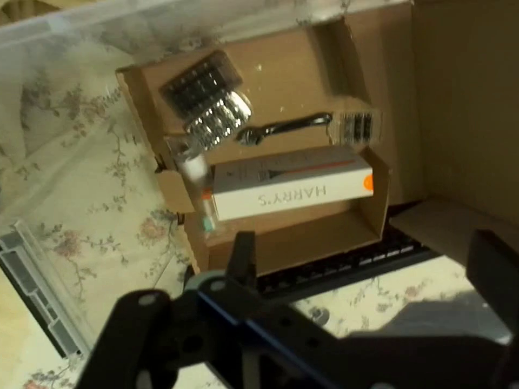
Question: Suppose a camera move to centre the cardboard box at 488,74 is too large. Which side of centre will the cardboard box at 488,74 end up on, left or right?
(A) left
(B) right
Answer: A

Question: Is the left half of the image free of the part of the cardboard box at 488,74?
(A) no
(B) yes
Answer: B

